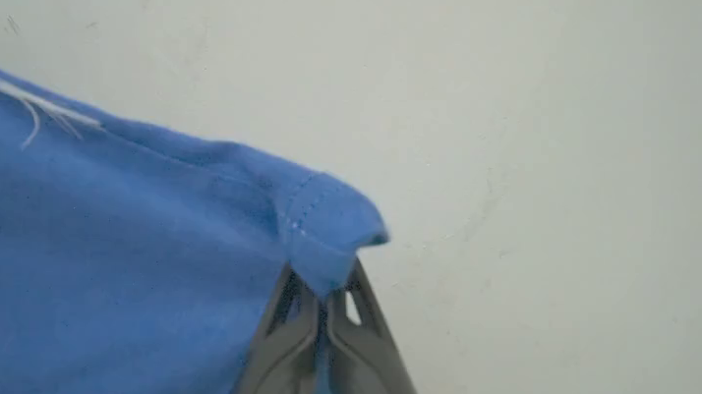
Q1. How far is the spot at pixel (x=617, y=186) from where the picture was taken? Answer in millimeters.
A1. 350 millimeters.

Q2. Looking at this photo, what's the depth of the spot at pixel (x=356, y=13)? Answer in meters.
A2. 0.338 meters.

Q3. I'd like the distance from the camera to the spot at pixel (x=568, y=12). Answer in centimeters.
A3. 32.8 centimeters.

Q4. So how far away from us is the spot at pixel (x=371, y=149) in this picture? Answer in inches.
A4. 14.0 inches.

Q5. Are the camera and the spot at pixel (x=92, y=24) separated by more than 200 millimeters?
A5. Yes.

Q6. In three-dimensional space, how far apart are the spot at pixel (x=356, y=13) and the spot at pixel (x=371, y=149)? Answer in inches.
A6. 3.8 inches.

